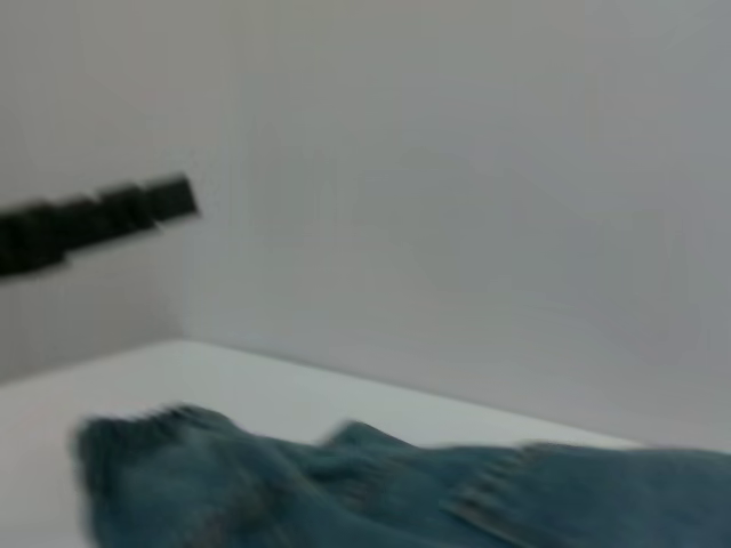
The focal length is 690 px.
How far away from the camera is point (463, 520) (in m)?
0.218

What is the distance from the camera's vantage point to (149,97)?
28.74 inches

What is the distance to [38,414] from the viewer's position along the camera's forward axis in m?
0.586

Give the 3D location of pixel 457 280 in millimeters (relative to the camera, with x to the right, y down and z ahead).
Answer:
(64, 4, 528)

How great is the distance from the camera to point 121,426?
0.289m

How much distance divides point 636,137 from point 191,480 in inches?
12.14

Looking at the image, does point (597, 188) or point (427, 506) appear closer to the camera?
point (427, 506)

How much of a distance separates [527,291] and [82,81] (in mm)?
593

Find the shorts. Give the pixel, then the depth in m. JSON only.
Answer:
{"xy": [400, 491], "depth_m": 0.238}

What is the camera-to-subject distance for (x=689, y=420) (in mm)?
429

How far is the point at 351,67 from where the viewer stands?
0.547 m

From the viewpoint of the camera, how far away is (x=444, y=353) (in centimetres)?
55.5

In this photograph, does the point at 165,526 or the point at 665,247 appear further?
the point at 665,247

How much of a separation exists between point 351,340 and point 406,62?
251 millimetres

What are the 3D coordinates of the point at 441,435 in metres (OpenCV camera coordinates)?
(0.048, 0.113, 0.489)

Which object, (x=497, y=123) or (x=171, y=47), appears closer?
(x=497, y=123)

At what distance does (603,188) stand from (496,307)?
0.123 m

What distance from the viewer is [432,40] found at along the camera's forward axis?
49.0 centimetres
